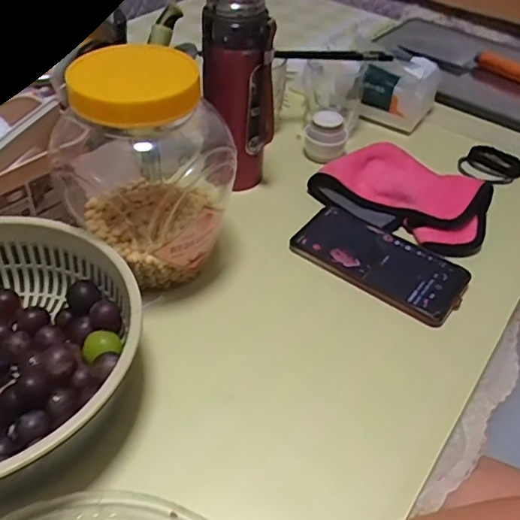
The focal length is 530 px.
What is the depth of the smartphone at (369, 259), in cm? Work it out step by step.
Opposite edges: (303, 226), (460, 304)
Actual size across the view ≈ 17.0 cm
Size in the image = sqrt((460 - 303)^2 + (304 - 226)^2) = 175 px
Distance = focal length * actual size / size in the image = 530 * 17.0 / 175 = 51.5 cm
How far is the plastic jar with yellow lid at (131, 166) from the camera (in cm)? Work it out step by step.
Opposite edges: (142, 45), (142, 289)
Actual size across the view ≈ 21.2 cm
Size in the image = 289 - 45 = 244 px
Distance = focal length * actual size / size in the image = 530 * 21.2 / 244 = 46.0 cm
